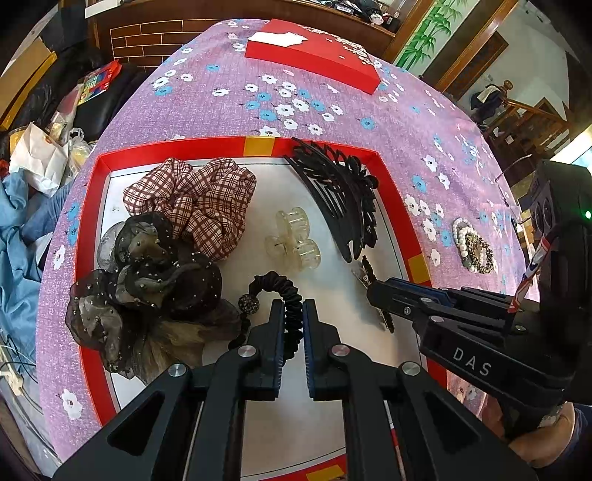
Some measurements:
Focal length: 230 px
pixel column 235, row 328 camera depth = 5.2 inches.
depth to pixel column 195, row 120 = 7.8 inches.
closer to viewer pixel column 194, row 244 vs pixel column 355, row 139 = Pixel column 194, row 244.
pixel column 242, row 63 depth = 10.3 inches.
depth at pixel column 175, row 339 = 4.0 inches.
